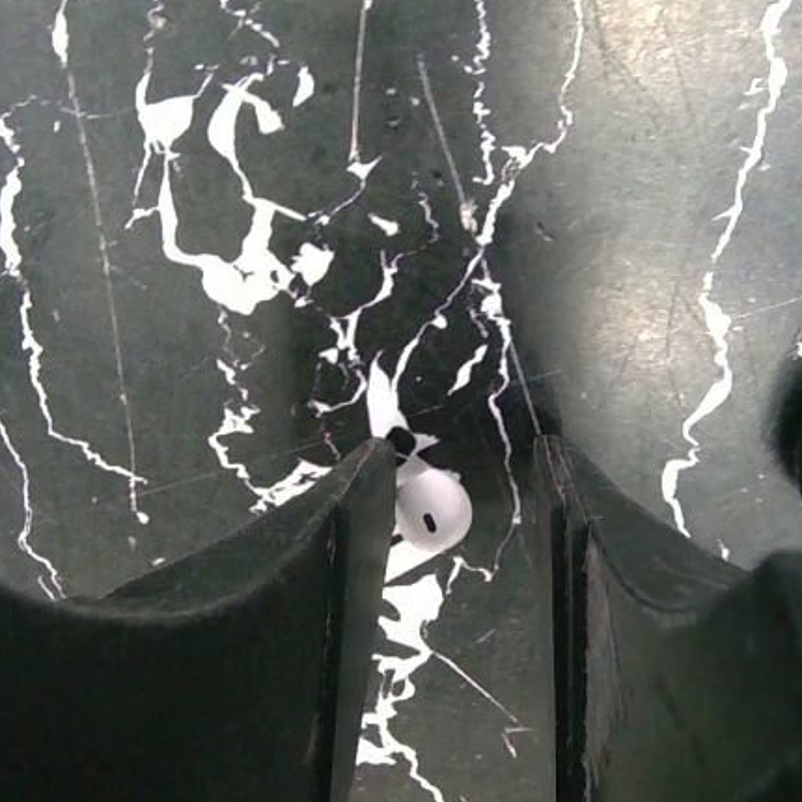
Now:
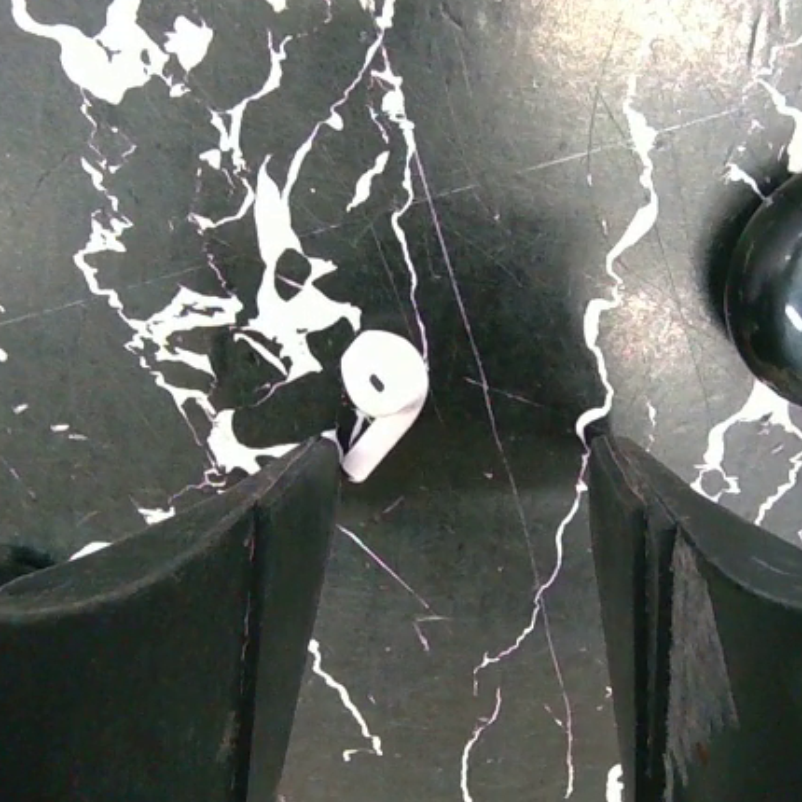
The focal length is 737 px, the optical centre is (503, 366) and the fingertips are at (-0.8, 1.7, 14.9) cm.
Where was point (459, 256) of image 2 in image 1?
[549, 428]
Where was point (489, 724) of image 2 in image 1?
out of view
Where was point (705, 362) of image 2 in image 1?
[775, 511]
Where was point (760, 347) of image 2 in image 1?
out of view
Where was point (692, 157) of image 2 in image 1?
[764, 338]
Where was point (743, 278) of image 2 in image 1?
out of view
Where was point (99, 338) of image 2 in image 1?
[228, 503]
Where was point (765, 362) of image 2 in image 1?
out of view
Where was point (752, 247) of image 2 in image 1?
out of view
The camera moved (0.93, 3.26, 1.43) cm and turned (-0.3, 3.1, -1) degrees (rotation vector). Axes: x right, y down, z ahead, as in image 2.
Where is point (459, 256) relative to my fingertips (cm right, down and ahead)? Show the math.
In image 1: (549, 428)
Lens distortion: small
Without the rotation = (549, 428) rotated by (0.3, -3.1, 1) degrees = (508, 424)
Disparity in y = 424 - 256 = 168 px
Pixels from centre = 424 - 366 = 58 px
Depth = (focal length * move down - pixels from centre * move ahead) / disparity = (737 * 3.26 - 58 * 1.43) / 168 = (2402.62 - 82.94) / 168 = 2319.68 / 168 = 13.8 cm
Right of the camera = (x - centre x) * depth / focal length = (459 - 503) * 13.8 / 737 = -0.8 cm
Down from the camera = (y - centre y) * depth / focal length = (256 - 366) * 13.8 / 737 = -2.1 cm
From the fingertips = (right, down, depth) - fingertips = (-0.8, -2.1, 13.8) - (-0.8, 1.7, 14.9) = (0.0, -3.8, -1.1) cm
Would the fingertips close on that exact spot? no
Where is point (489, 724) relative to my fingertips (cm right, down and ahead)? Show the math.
In image 1: out of view, so can't triangulate
Depth by eye: about 18.9 cm
Right of the camera = (x - centre x) * depth / focal length = (489 - 503) * 18.9 / 737 = -0.4 cm
Down from the camera = (y - centre y) * depth / focal length = (724 - 366) * 18.9 / 737 = 9.2 cm
From the fingertips = (right, down, depth) - fingertips = (-0.4, 9.2, 18.9) - (-0.8, 1.7, 14.9) = (0.4, 7.5, 4.0) cm
Would the fingertips close on that exact spot? no
